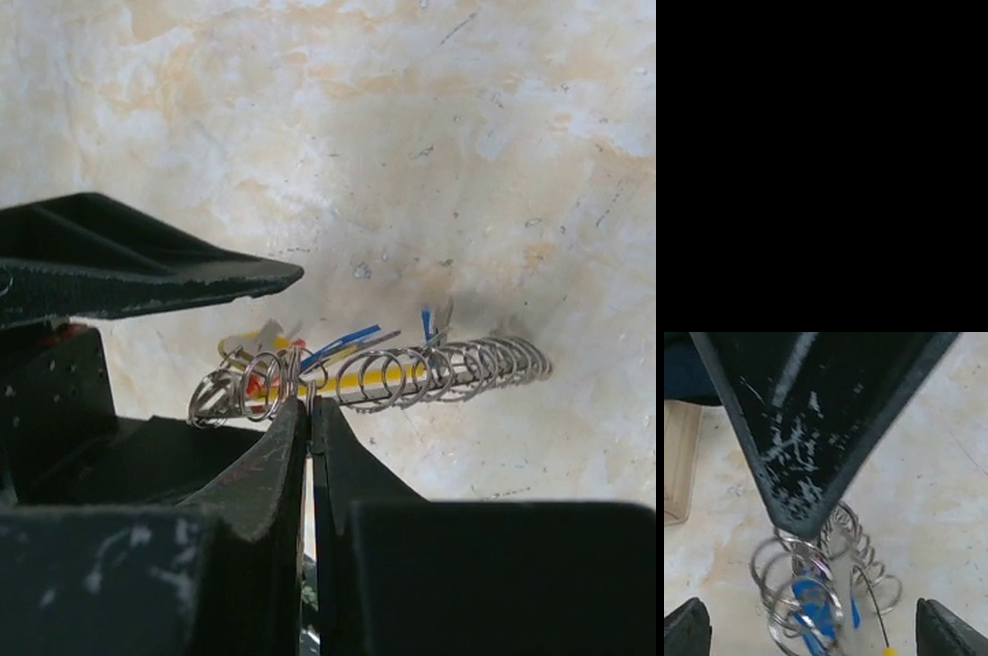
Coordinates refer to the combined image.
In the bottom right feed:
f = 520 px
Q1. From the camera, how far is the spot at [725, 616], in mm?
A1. 277 mm.

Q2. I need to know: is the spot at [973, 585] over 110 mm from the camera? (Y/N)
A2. Y.

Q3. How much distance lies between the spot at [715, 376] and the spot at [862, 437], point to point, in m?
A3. 0.034 m.

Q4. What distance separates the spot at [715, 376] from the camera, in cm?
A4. 11.2 cm.

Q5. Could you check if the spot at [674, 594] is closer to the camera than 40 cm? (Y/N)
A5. Y.

